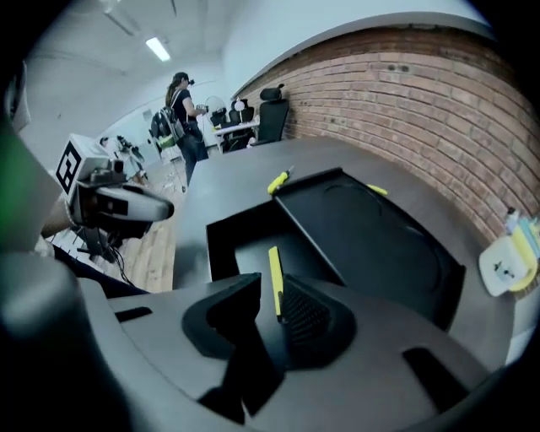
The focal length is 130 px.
Distance (the surface at (x=283, y=96), the surface at (x=216, y=121)) - 2.116 meters.
distance from the surface at (x=256, y=192) to the surface at (x=183, y=277) - 0.233 meters.
the surface at (x=165, y=223) distance from lens - 1.303 meters.
range to the surface at (x=256, y=192) - 0.309 meters.
camera-nearest of the surface at (x=383, y=182) and the surface at (x=183, y=277) - The surface at (x=183, y=277).
the surface at (x=383, y=182) → the surface at (x=165, y=223) length - 1.911 meters.
range to the surface at (x=175, y=216) - 1.377 meters.
less depth (the surface at (x=283, y=96) vs the surface at (x=216, y=121)) - The surface at (x=283, y=96).
